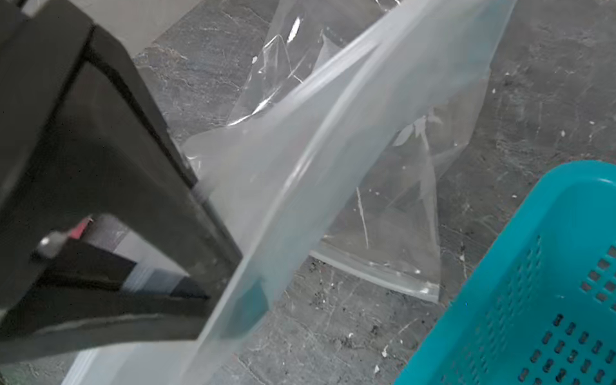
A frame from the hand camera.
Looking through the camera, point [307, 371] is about 0.331 metres away.
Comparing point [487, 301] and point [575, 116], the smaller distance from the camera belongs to point [487, 301].
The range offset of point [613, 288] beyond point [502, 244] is 0.038 metres.
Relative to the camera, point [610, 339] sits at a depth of 0.291 metres.
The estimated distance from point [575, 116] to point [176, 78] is 0.427 metres.
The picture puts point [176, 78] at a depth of 0.524 metres.
